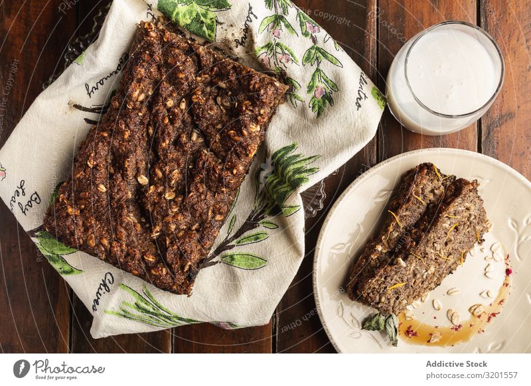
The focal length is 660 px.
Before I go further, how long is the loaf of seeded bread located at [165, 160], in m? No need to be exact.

Roughly 0.20 meters.

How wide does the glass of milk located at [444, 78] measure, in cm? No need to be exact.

Just about 9 centimeters.

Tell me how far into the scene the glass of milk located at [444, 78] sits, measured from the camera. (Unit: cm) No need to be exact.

I'd estimate 57 centimeters.

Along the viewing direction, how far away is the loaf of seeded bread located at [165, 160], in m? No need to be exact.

0.54 meters, roughly.

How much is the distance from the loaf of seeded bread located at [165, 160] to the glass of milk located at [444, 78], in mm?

250 millimeters

